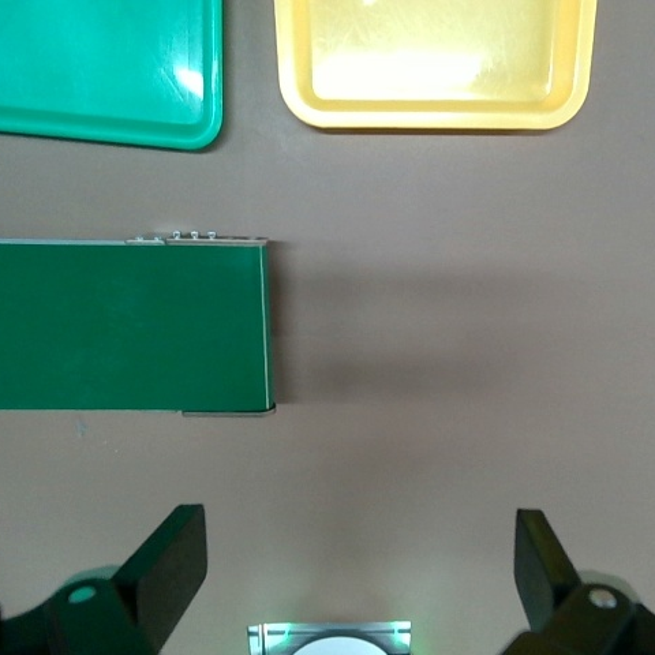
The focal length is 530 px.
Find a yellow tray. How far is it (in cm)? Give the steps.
Position in the image: (407, 64)
Edge pixels: (279, 64), (590, 64)
Apparent span = 590 − 279 = 311 px
Physical span ≈ 26.5 cm
Depth = focal length × physical span ÷ apparent span = 530 × 26.5 ÷ 311 = 45.2 cm
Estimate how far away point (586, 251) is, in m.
0.518
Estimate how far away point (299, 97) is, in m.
0.452
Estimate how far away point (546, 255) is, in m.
0.518
